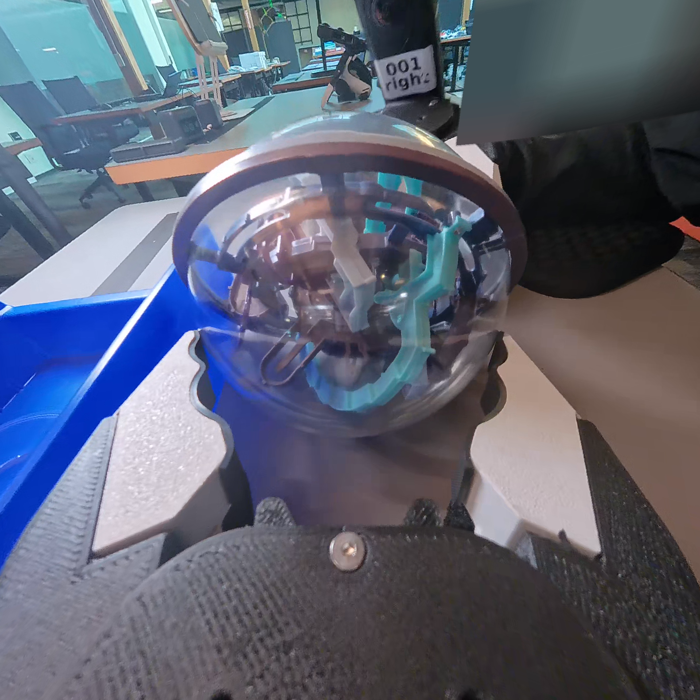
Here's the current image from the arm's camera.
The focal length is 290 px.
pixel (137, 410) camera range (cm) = 8.3
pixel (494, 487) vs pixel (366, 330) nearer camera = pixel (494, 487)
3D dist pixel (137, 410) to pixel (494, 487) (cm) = 9.4
